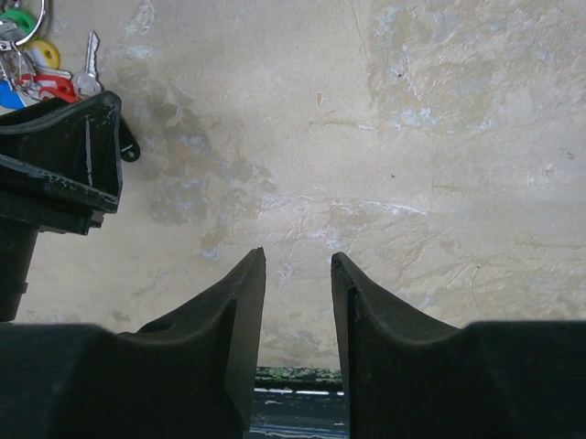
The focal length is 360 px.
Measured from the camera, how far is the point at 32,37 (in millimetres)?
268

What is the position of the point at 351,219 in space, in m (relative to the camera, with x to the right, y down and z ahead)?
(0.040, -0.004, 0.275)

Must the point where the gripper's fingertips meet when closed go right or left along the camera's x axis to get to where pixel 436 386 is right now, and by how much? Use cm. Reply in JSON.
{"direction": "right", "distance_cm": 1.7}

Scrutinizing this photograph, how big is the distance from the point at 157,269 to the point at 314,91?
22.8cm

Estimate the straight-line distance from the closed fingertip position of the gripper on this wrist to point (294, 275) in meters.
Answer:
0.165

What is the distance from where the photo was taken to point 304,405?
1.261ft

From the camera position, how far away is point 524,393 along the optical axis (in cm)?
3.0

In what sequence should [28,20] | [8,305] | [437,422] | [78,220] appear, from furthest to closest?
[28,20] > [78,220] > [8,305] > [437,422]

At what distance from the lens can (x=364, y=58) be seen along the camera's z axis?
8.75 inches

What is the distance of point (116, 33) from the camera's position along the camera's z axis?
0.833ft

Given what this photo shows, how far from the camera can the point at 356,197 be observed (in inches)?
10.44

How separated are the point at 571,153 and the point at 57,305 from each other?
0.513 metres

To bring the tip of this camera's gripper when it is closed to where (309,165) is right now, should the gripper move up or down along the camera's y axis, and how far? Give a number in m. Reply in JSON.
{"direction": "up", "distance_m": 0.058}

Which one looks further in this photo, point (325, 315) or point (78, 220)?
point (325, 315)

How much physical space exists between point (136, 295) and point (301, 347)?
180mm

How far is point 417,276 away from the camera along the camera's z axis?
0.283m

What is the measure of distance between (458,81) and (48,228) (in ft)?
0.833

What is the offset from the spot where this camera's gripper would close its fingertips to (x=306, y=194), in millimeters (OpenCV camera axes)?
(7, -39, 125)

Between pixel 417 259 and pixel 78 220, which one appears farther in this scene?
pixel 417 259

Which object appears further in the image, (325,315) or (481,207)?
(325,315)

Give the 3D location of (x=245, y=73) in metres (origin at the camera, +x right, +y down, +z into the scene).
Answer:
(-0.036, -0.103, 0.245)

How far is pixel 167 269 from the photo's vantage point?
34.7 centimetres

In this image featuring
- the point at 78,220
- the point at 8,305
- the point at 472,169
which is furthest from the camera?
the point at 472,169

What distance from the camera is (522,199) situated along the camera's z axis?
9.32 inches

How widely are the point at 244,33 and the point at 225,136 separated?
0.072 metres

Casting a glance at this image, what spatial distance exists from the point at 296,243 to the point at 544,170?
180 mm

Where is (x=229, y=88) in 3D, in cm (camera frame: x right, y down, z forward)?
(-4.9, -9.6, 25.2)
